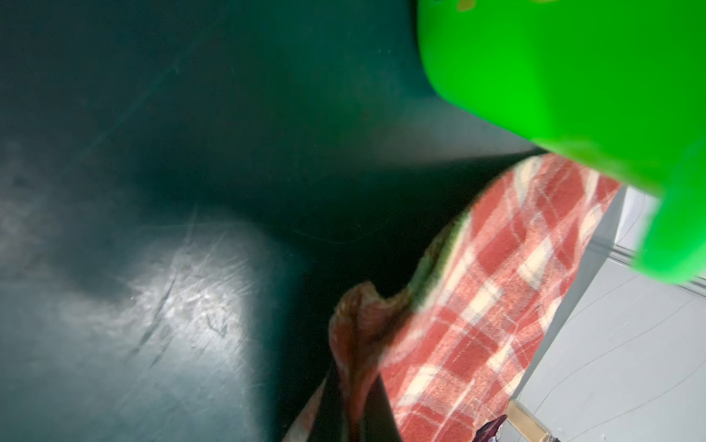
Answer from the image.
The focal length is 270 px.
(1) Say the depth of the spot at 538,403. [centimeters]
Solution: 66.1 centimeters.
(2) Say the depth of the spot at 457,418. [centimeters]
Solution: 21.4 centimeters.
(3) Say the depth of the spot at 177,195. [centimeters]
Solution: 7.9 centimeters.
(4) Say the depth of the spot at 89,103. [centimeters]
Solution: 6.2 centimeters.
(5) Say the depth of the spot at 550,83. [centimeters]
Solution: 7.5 centimeters.
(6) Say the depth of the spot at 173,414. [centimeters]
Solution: 10.6 centimeters.
